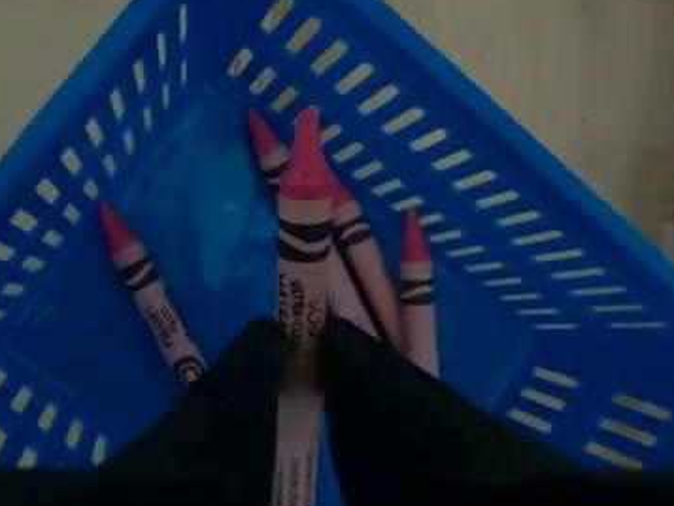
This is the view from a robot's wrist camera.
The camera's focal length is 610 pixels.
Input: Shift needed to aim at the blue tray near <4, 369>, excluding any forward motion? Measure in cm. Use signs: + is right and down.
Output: -6.6, 1.9
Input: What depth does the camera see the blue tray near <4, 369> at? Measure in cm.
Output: 13.8
